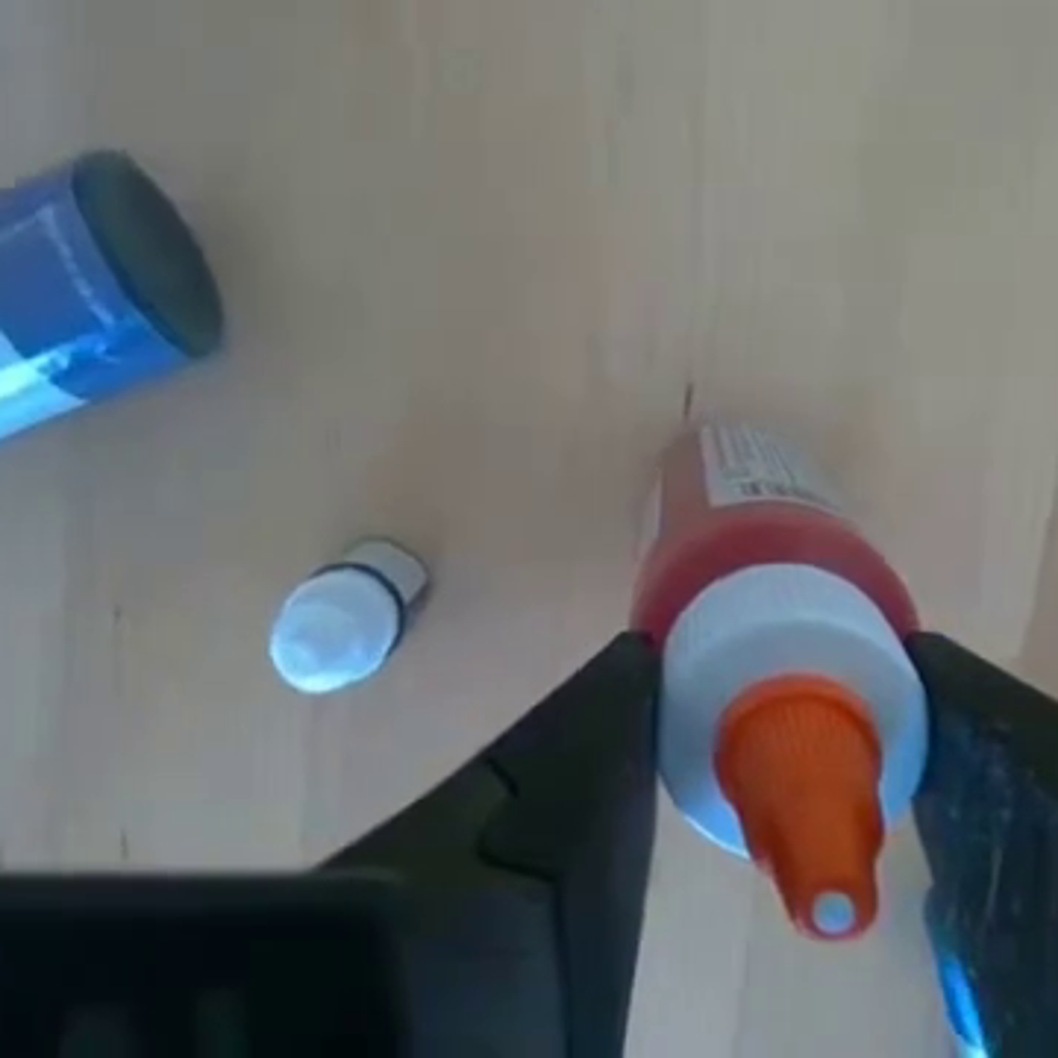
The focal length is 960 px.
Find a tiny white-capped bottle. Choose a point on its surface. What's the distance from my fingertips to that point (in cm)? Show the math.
Where the fingertips would meet: pixel (761, 693), depth: about 10.9 cm
Tiny white-capped bottle: pixel (351, 606), depth: about 15.1 cm
Forward = object depth - fingertip depth = 15.1 - 10.9 = 4.2 cm
Right of the fingertips: about -6.0 cm
Down from the fingertips: about -0.6 cm
Distance = sqrt(forward^2 + right^2 + down^2) = sqrt(4.2^2 + (-6.0)^2 + (-0.6)^2) = 7.3 cm
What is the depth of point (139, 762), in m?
0.185
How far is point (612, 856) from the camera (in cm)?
8.6
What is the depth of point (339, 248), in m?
0.173
